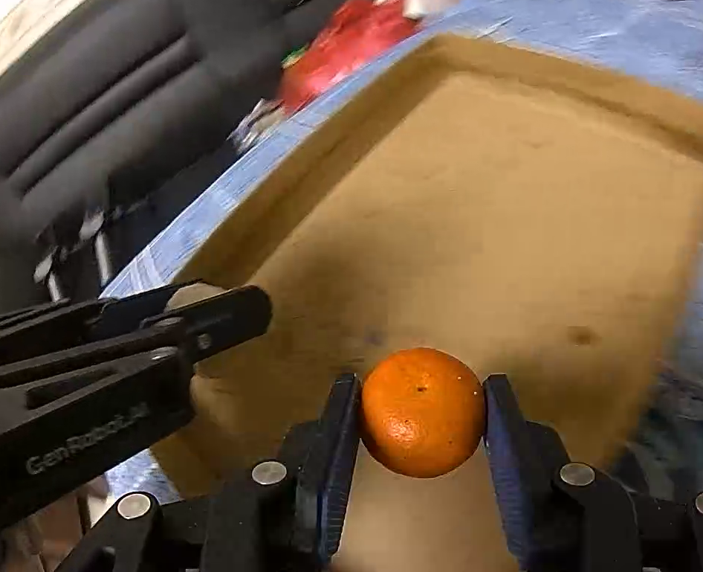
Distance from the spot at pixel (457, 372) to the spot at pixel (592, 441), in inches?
3.8 inches
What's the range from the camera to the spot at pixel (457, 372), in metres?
0.112 metres
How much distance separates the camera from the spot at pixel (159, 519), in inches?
2.8 inches
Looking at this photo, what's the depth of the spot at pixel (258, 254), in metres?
0.265 metres
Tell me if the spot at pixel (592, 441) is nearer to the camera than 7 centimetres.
No
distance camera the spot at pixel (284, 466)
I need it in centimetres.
8.7 centimetres
